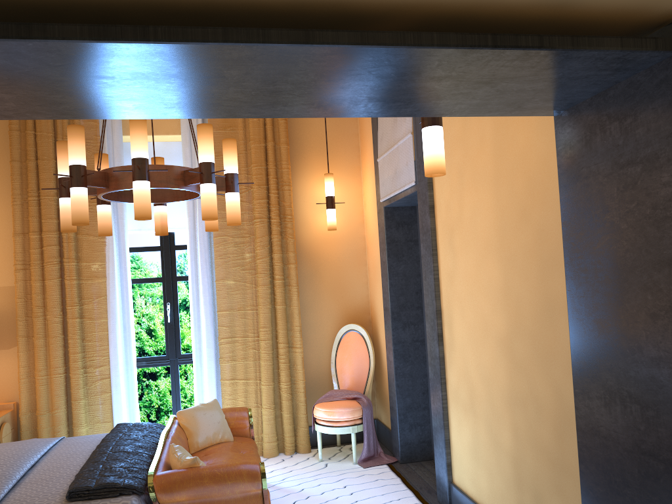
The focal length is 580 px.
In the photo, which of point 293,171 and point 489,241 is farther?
point 293,171

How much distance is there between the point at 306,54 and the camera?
1.37 m

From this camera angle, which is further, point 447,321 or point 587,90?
point 447,321

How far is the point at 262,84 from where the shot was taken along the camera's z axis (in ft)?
5.12

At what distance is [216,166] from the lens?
17.4 ft

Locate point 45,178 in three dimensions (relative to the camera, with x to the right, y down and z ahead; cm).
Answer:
(-248, -73, 496)

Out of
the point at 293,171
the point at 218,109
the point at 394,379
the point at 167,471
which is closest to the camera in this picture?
the point at 218,109

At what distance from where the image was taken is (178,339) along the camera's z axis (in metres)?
5.58

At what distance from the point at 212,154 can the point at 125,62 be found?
6.26 feet

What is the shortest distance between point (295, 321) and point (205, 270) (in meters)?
0.94

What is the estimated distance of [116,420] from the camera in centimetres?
505

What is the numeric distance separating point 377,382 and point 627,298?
4006 millimetres

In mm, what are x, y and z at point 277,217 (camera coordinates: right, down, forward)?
(-533, -428, 5339)

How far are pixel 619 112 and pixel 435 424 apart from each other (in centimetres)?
273

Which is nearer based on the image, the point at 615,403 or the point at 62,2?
the point at 62,2

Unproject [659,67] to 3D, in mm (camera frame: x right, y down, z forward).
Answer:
(876, -532, 1576)

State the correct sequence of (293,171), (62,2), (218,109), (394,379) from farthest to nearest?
(293,171), (394,379), (218,109), (62,2)

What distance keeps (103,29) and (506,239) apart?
2198 mm

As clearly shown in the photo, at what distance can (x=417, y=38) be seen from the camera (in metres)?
1.37

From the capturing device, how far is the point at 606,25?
153 cm

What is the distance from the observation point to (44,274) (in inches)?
196

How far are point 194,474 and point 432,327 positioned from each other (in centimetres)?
178

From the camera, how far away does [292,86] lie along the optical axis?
1.59 meters
